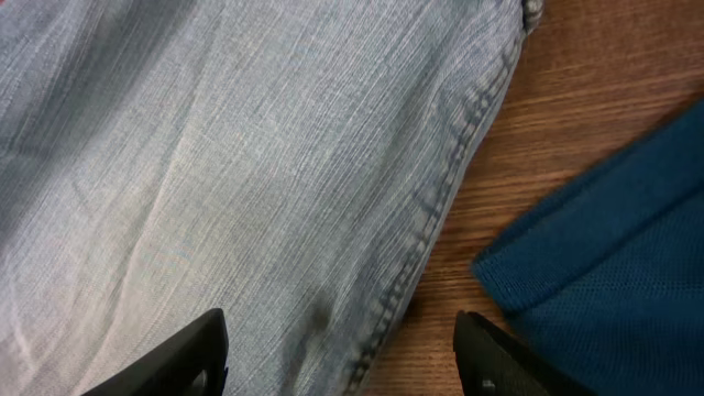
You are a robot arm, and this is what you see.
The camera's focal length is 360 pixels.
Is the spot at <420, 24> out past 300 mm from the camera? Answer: no
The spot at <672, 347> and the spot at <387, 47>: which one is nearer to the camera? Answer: the spot at <672, 347>
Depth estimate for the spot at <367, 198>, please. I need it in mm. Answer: 127 mm
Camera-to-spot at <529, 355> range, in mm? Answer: 68 mm
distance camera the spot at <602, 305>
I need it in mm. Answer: 102 mm
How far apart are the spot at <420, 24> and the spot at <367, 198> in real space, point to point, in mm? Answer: 68 mm
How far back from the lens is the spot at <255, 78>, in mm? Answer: 146 mm
